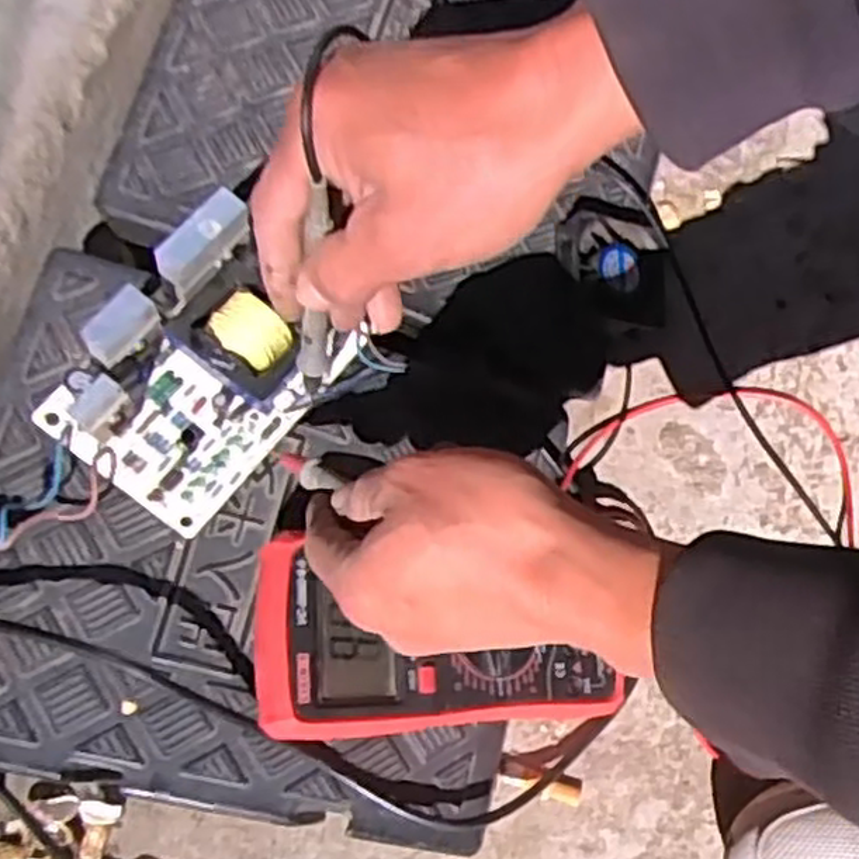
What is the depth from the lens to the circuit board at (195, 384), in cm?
44.2
